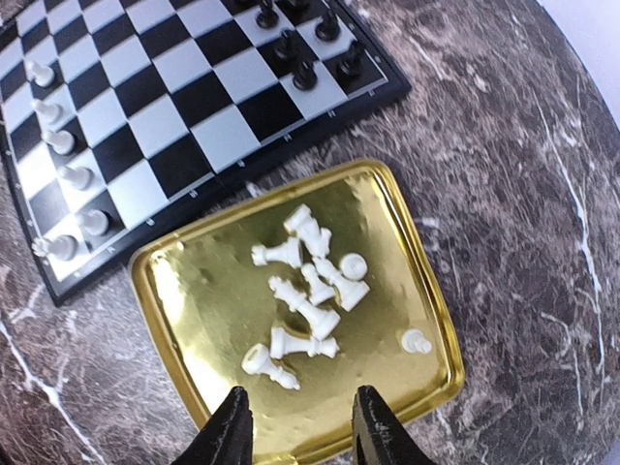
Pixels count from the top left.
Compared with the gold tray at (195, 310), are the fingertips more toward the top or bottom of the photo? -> The fingertips are closer to the bottom edge than the gold tray at (195, 310).
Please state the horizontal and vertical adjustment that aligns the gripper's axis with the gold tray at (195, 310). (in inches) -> It's 2.6 inches left and 1.6 inches down in the gripper's frame.
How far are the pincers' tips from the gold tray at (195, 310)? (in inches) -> I estimate 4.9 inches.
